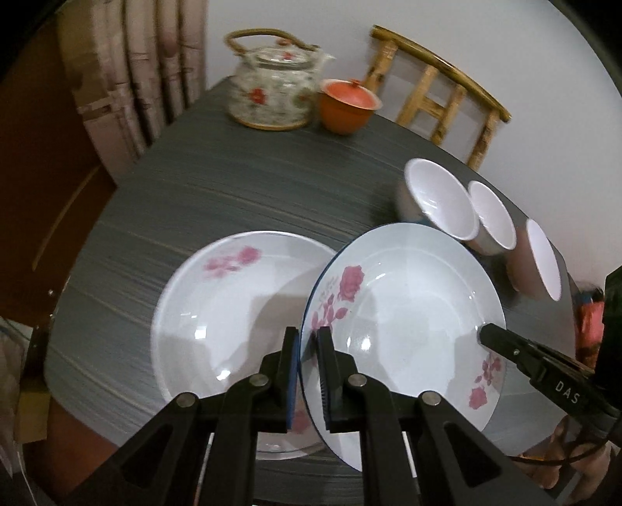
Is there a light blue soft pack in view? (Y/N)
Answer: N
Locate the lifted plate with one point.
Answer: (408, 311)
